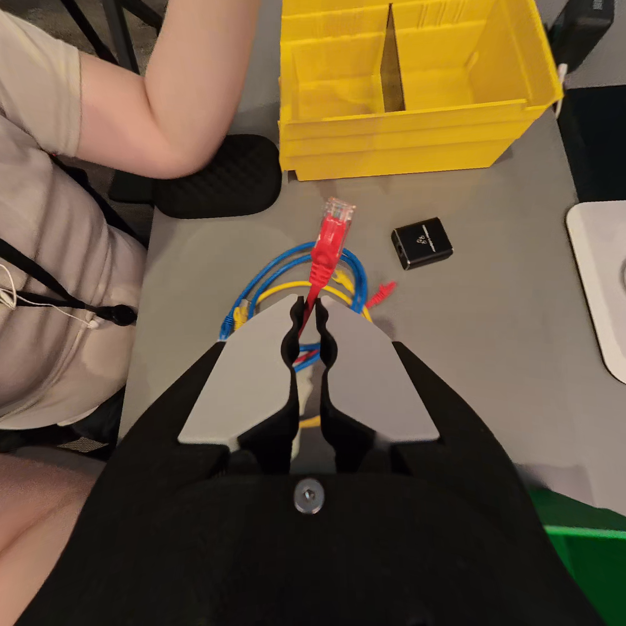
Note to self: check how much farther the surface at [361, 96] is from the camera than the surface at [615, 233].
about 81 mm

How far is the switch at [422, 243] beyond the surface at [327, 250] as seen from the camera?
about 205 mm

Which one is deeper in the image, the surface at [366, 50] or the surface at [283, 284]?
the surface at [366, 50]

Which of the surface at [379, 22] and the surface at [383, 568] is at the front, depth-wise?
the surface at [383, 568]

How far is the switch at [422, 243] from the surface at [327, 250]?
about 247 mm

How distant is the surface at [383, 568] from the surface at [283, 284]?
about 298 mm

